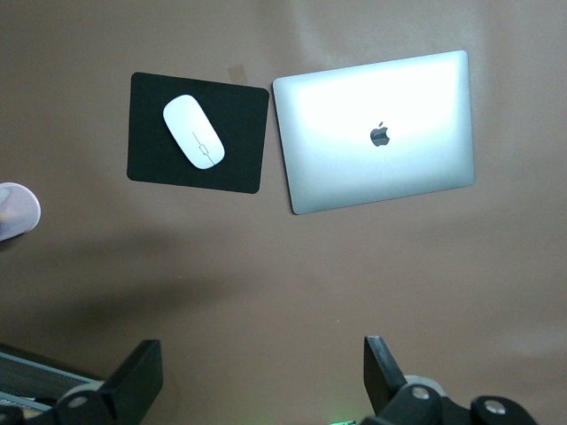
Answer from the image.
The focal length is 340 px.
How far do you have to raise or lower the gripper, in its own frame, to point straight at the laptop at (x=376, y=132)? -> up 16.0 centimetres
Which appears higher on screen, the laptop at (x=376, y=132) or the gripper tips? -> the laptop at (x=376, y=132)
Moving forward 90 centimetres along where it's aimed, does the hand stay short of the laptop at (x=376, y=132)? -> no
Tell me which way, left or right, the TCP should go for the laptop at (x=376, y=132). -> right
